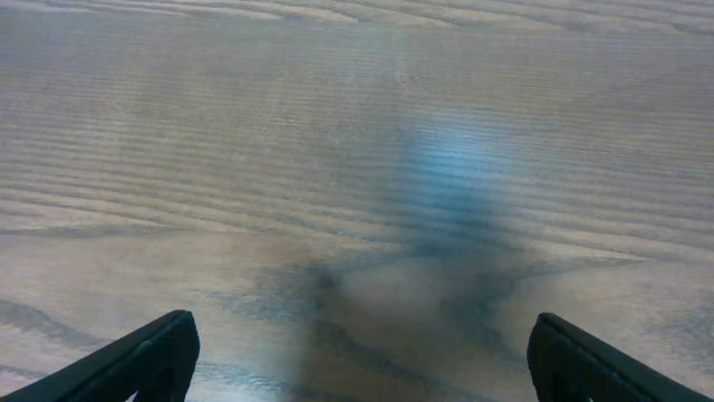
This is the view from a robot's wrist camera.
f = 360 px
Operator: Can you tell how far the surface at 459,101 is from the camera, in cm? Answer in a sentence.
Robot: The depth is 24.2 cm.
Operator: Can you tell how far the surface at 373,143 is from the camera, in cm? Answer in a sentence.
Robot: The depth is 22.9 cm.
Operator: Can you tell how far the surface at 602,41 is from the camera, in cm? Answer in a sentence.
Robot: The depth is 26.3 cm.
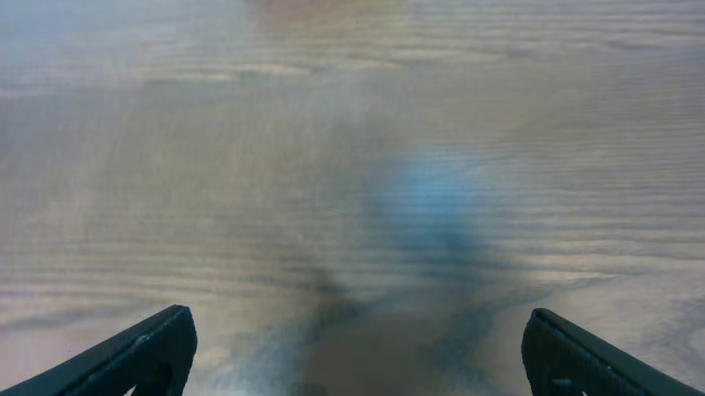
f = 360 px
Operator: Can you tell how far the surface at 101,323 is from the camera, in cm? Answer in a sentence.
Robot: The depth is 19.6 cm.
Operator: Can you tell how far the surface at 649,277 is from the camera, in cm? Answer in a sentence.
Robot: The depth is 19.0 cm.
Operator: Can you tell how far the surface at 94,311 is from the camera, in cm? Answer in a sentence.
Robot: The depth is 20.0 cm.
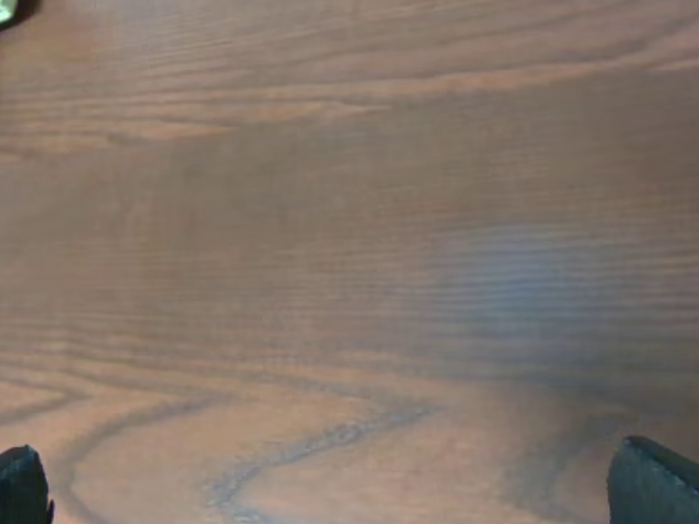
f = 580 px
Operator: Can you tell how far the surface at 690,49 is from the camera, in cm? Answer in a sentence.
Robot: The depth is 31.1 cm.
Operator: Can you tell how far the surface at 623,371 is from the camera, in cm? Answer in a sentence.
Robot: The depth is 24.6 cm.
Operator: Can you tell how far the surface at 449,301 is from the camera, in cm? Answer in a sentence.
Robot: The depth is 28.1 cm.
